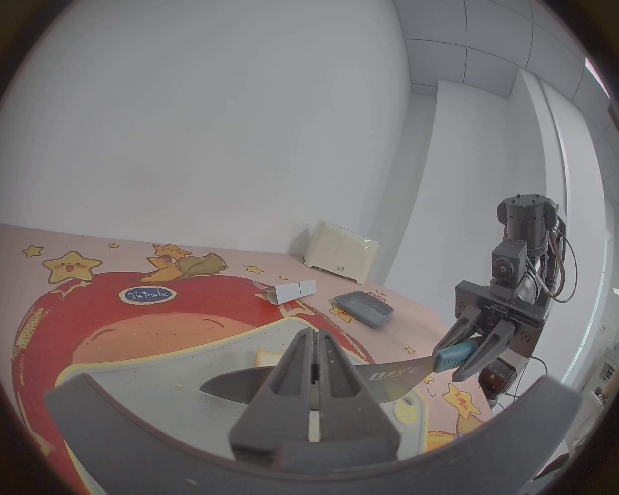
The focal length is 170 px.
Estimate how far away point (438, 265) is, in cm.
114.2
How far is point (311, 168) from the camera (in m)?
0.563
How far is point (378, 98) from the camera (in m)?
0.775
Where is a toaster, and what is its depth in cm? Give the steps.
Location: (336, 250)
Edge pixels: (310, 241), (371, 263)
Size in pixels = √((371 - 310)² + (263 - 241)²) = 65 px
True size ≈ 23.4 cm
Depth = focal length × true size / size in pixels = 170 × 23.4 / 65 = 61.2 cm
